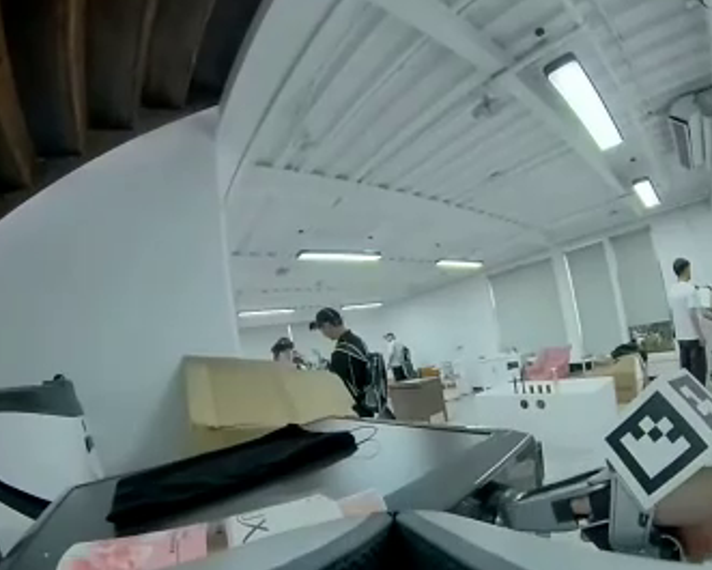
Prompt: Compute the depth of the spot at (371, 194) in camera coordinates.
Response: Around 328.6 centimetres.

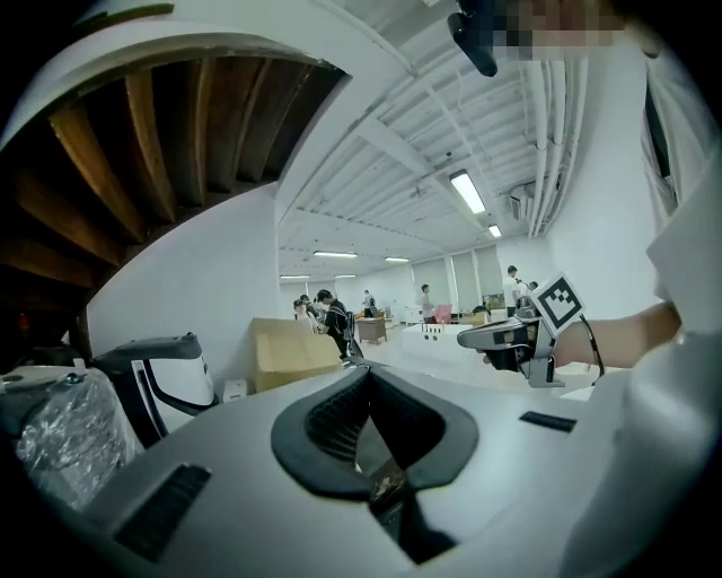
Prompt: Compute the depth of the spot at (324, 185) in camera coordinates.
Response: Around 188.0 centimetres.

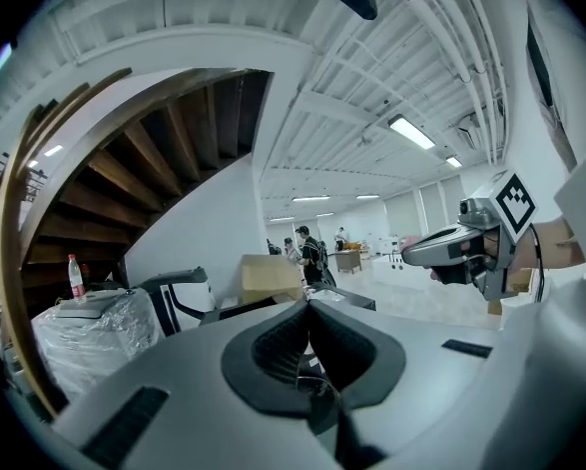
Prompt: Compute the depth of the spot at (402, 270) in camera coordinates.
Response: Around 285.0 centimetres.

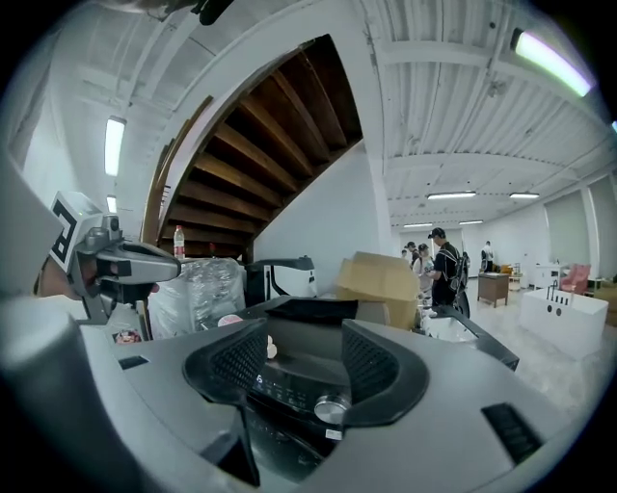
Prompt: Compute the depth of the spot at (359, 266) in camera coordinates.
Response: Around 105.8 centimetres.

